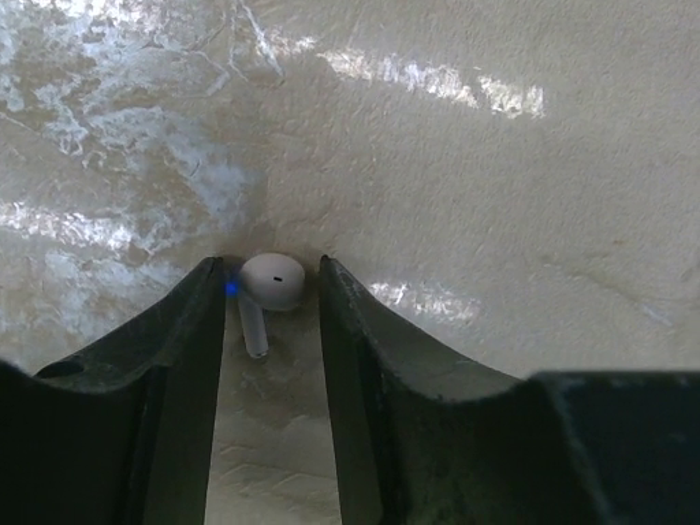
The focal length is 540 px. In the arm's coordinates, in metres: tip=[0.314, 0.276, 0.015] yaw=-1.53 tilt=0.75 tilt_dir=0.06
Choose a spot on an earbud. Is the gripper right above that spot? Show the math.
Earbud: pixel (270, 278)
Going straight down, the gripper lands at: (271, 269)
Offset right in the picture ≈ 0.000 m
Offset up in the picture ≈ -0.001 m
Picture right, in the arm's axes = (cos(yaw), sin(yaw)) = (cos(-1.53), sin(-1.53)) = (0.041, -0.999)
Picture up, in the arm's axes = (-sin(yaw), cos(yaw)) = (0.999, 0.041)
Move = offset right · picture right + offset up · picture up = 0.000 · (0.041, -0.999) + (-0.001) · (0.999, 0.041) = (-0.001, 0.000) m
New position = tip + move = (0.314, 0.276) + (-0.001, 0.000) = (0.313, 0.276) m
Length of the move = √((-0.001)² + 0.000²) = 0.001 m
Lined up (within 0.02 m)? 0.001 < 0.02, so yes
